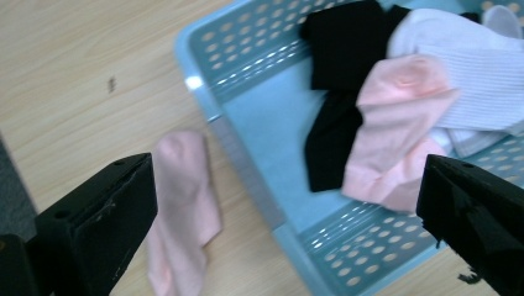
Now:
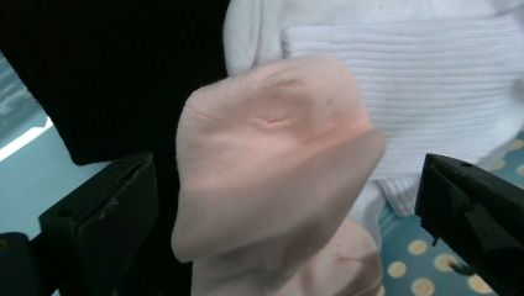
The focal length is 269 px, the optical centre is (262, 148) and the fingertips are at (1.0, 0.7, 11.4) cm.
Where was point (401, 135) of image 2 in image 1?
[466, 103]
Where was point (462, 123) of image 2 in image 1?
[502, 102]
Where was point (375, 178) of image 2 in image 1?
[449, 126]
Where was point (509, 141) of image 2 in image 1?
out of view
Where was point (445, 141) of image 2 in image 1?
[491, 111]
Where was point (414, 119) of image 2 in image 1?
[475, 95]
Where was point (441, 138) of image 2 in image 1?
[489, 109]
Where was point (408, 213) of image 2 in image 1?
[466, 154]
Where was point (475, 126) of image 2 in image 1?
[509, 105]
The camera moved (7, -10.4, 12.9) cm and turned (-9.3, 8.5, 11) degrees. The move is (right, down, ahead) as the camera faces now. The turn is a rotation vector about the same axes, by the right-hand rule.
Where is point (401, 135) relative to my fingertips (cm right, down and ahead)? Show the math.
Match in image 1: (466, 103)
Lens distortion: small
With the camera's turn undone = (466, 103) rotated by (9.3, -8.5, -11) degrees = (402, 30)
Shift in y = 30 - 135 = -105 px
Pixels from centre = 30 - 148 = -118 px
Depth = (focal length · move down - pixels from centre · move ahead) / shift = (269 · (-10.4) - (-118) · 12.9) / (-105) = (-2797.6 - (-1522.2)) / (-105) = -1275.4 / (-105) = 12.1 cm
Right of the camera = (x - centre x) · depth / focal length = (401 - 262) · 12.1 / 269 = 6.3 cm
Down from the camera = (y - centre y) · depth / focal length = (135 - 148) · 12.1 / 269 = -0.6 cm
From the fingertips = (right, down, depth) - fingertips = (6.3, -0.6, 12.1) - (1.0, 0.7, 11.4) = (5.3, -1.3, 0.7) cm
Would the fingertips close on that exact spot? no
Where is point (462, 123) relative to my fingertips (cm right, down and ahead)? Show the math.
Match in image 1: (502, 102)
Lens distortion: small
With the camera's turn undone = (502, 102) rotated by (9.3, -8.5, -11) degrees = (433, 24)
Shift in y = 24 - 123 = -99 px
Pixels from centre = 24 - 148 = -124 px
Depth = (focal length · move down - pixels from centre · move ahead) / shift = (269 · (-10.4) - (-124) · 12.9) / (-99) = (-2797.6 - (-1599.6)) / (-99) = -1198 / (-99) = 12.1 cm
Right of the camera = (x - centre x) · depth / focal length = (462 - 262) · 12.1 / 269 = 9.0 cm
Down from the camera = (y - centre y) · depth / focal length = (123 - 148) · 12.1 / 269 = -1.1 cm
From the fingertips = (right, down, depth) - fingertips = (9.0, -1.1, 12.1) - (1.0, 0.7, 11.4) = (8.0, -1.8, 0.7) cm
Would the fingertips close on that exact spot? no
